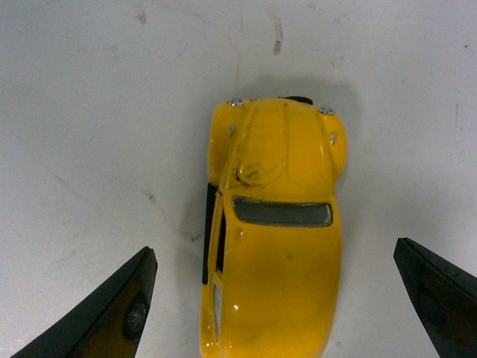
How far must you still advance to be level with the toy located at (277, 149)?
~0.3 inches
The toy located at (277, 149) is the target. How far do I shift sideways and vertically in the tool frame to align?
0.2 inches right, 1.3 inches up
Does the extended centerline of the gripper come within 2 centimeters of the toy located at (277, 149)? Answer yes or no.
no
